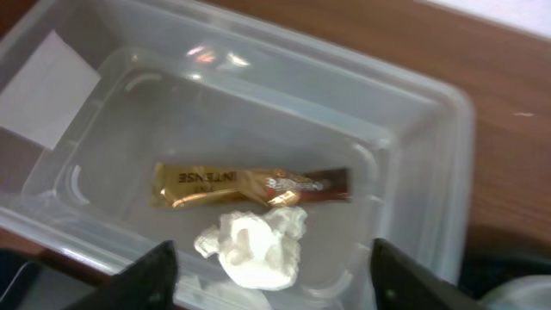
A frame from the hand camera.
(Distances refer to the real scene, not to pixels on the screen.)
pixel (35, 203) ↔ pixel (104, 122) distance:
9.4 cm
pixel (476, 183) range from camera:
28.0 cm
pixel (104, 122) observed depth:
28.1 cm
pixel (35, 203) camera range:
25.2 cm
pixel (170, 121) range from camera:
28.5 cm
distance from pixel (265, 106) to pixel (476, 183):
22.9 cm
far object pixel (265, 106) vs pixel (434, 232):
Pixel (265, 106)
depth at pixel (139, 139):
27.8 cm
